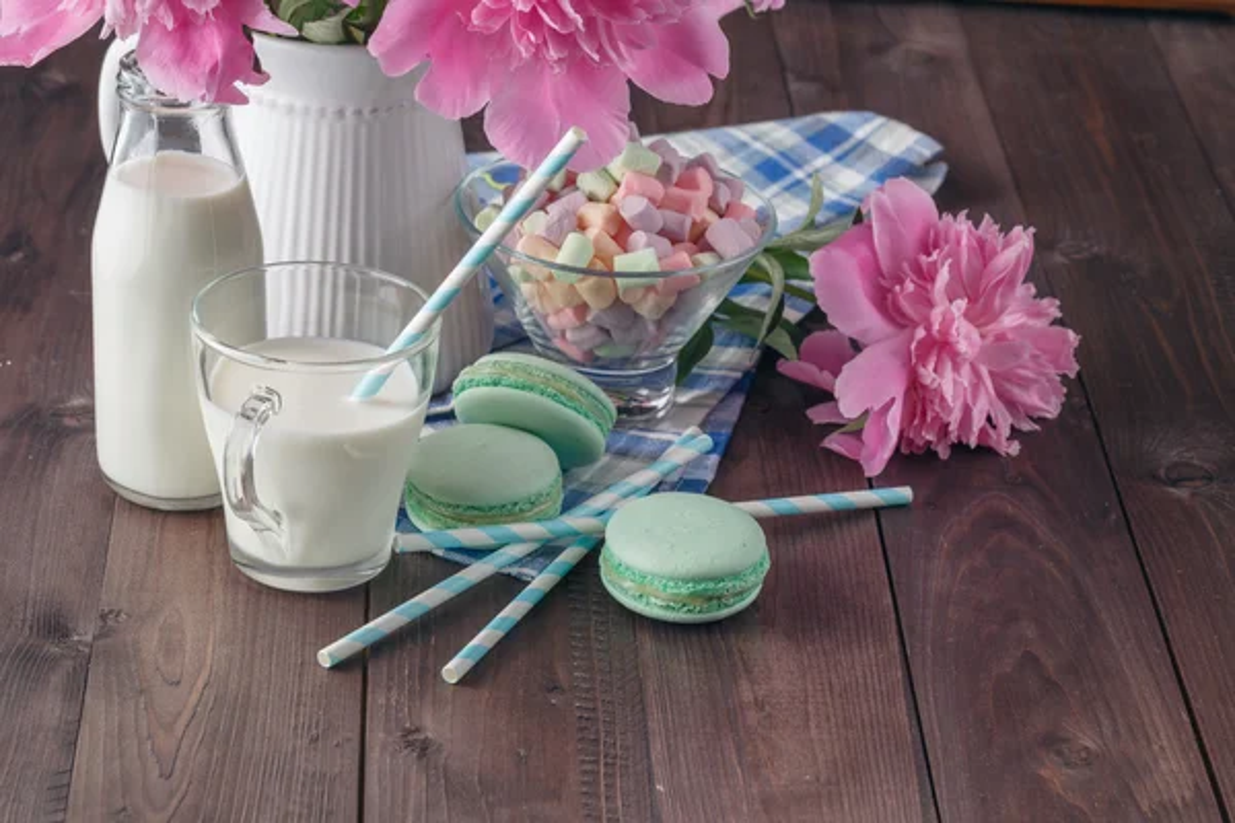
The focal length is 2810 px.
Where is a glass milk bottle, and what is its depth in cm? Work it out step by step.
Position in the image: (159, 284)
Edges: (151, 507), (175, 99)
Size in the image = sqrt((175 - 151)**2 + (507 - 99)**2) = 409 px
Real size ~ 11.9 cm
Depth = focal length * real size / size in the image = 2810 * 11.9 / 409 = 81.8 cm
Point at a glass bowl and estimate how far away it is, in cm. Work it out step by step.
Position in the image: (616, 326)
Edges: (455, 210), (690, 334)
Size in the image = sqrt((690 - 455)**2 + (334 - 210)**2) = 266 px
Real size ~ 8.5 cm
Depth = focal length * real size / size in the image = 2810 * 8.5 / 266 = 89.8 cm
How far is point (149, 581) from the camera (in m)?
0.824
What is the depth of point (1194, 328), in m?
1.006
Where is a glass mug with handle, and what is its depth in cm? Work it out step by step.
Position in the image: (309, 420)
Edges: (309, 264), (313, 589)
Size in the image = sqrt((313 - 309)**2 + (589 - 264)**2) = 325 px
Real size ~ 9.3 cm
Depth = focal length * real size / size in the image = 2810 * 9.3 / 325 = 80.4 cm
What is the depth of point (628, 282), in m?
0.875
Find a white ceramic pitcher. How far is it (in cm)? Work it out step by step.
Position in the image: (350, 180)
Edges: (128, 44), (490, 344)
Size in the image = sqrt((490 - 128)**2 + (344 - 44)**2) = 470 px
Real size ~ 14.8 cm
Depth = focal length * real size / size in the image = 2810 * 14.8 / 470 = 88.5 cm
